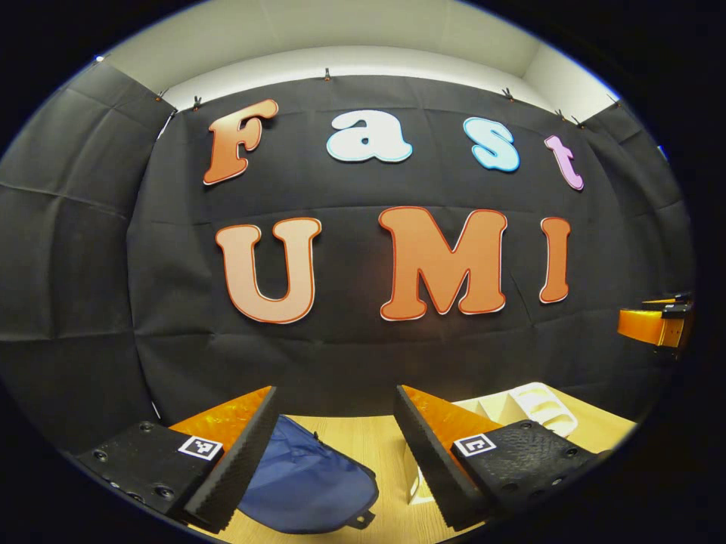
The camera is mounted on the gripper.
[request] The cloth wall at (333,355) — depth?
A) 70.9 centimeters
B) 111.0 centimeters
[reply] A
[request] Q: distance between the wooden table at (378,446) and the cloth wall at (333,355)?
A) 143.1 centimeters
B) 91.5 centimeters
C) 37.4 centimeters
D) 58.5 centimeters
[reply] C
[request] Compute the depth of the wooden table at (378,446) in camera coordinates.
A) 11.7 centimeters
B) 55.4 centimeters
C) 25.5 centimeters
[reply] B
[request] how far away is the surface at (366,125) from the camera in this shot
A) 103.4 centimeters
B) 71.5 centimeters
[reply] B
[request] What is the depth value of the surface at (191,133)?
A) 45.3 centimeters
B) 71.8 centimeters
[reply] B
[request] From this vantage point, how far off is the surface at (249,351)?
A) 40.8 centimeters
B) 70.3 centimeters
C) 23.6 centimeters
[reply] B
